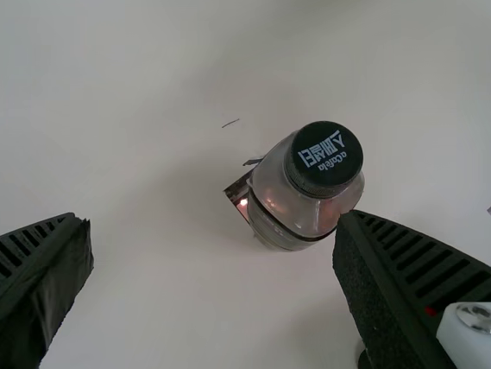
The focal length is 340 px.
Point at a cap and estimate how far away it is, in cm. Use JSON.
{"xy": [324, 155], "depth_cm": 17.5}
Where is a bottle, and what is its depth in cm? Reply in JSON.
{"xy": [307, 181], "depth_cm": 17.1}
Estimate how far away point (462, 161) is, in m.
0.353
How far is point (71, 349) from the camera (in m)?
0.297
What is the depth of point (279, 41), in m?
0.391
